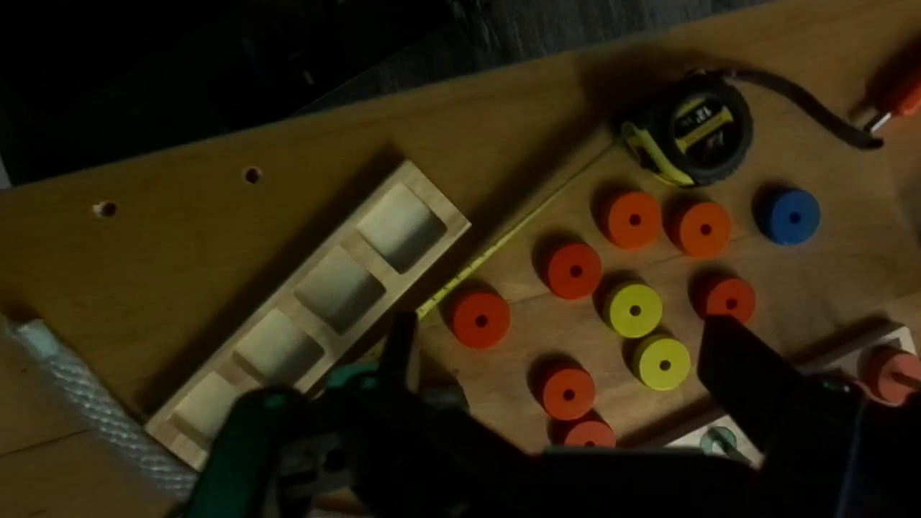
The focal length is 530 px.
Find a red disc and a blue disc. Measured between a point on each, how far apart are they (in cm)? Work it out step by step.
Red disc: at (573, 267), depth ≈ 33.3 cm
Blue disc: at (791, 216), depth ≈ 34.8 cm
Difference across the image ≈ 15.0 cm
Depth difference = 34.8 - 33.3 = 1.5 cm
Distance = √(difference across the image² + depth difference²) = √(15.0² + 1.5²) = 15.1 cm
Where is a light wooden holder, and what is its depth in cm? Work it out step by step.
Position in the image: (382, 249)
Opposite edges: (178, 456), (439, 191)
Size in the image = √((439 - 178)² + (456 - 191)²) = 372 px
Physical size ≈ 21.8 cm
Depth = focal length · physical size / size in the image = 530 · 21.8 / 372 = 31.1 cm
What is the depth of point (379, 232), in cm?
31.6
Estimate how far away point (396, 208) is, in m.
0.314
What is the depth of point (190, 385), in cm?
30.4
